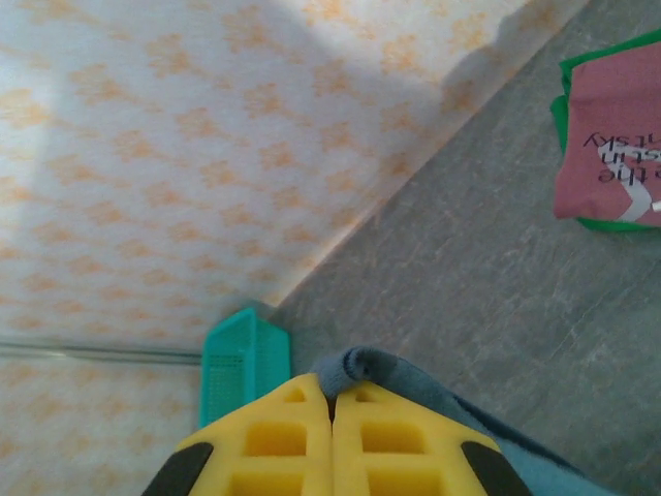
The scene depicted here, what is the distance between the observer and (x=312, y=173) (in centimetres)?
64.9

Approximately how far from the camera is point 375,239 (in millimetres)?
723

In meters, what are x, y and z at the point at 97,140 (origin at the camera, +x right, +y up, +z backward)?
(-0.309, 0.136, -0.522)

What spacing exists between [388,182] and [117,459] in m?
0.78

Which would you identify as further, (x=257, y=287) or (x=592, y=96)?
(x=257, y=287)

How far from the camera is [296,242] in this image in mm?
779

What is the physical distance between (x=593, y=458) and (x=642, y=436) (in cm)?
5.1

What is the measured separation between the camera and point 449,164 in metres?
0.62

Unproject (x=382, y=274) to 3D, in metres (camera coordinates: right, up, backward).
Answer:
(0.081, -0.051, -0.688)

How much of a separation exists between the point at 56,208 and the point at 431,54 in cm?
57.8

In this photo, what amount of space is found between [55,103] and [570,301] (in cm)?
63.6

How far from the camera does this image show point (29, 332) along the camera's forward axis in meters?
0.81

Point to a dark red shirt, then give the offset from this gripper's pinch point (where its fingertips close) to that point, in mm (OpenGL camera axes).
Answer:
(608, 134), offset (261, 140, -288)

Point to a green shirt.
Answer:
(620, 223)

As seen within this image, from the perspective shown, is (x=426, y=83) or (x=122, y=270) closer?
(x=426, y=83)

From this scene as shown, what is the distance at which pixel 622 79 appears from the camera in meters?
0.39

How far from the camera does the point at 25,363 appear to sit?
819mm

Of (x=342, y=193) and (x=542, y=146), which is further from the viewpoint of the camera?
(x=342, y=193)

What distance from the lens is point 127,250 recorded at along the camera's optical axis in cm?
69.4
